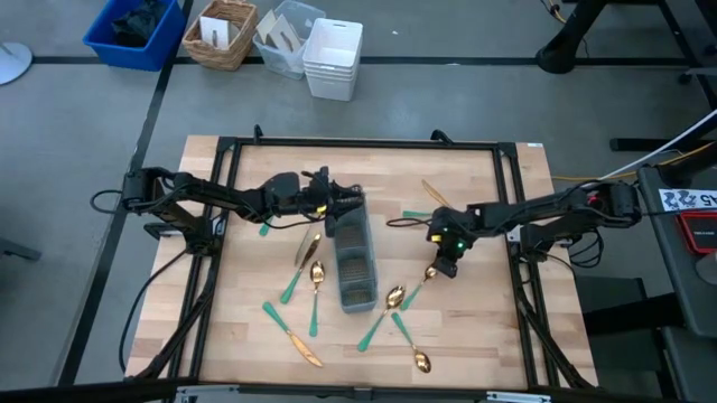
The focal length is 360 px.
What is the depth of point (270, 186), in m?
0.774
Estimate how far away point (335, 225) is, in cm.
81.1
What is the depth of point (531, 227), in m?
0.905
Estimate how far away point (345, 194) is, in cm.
89.4
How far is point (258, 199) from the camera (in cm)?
83.3
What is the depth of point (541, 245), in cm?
88.9
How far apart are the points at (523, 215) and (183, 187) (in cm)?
70.8
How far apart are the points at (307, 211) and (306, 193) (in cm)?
4.3
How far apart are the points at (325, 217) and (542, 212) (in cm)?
46.8
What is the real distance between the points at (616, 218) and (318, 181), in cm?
60.1
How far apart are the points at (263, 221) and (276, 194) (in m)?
0.110
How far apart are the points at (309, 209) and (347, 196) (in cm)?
10.7
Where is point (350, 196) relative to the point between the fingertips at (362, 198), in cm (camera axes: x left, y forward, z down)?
3.1, 0.9, -0.6
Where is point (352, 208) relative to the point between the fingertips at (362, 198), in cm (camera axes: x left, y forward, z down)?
2.5, -1.2, 2.5
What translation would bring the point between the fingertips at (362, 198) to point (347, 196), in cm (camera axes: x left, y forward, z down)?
3.7, 0.9, -0.6
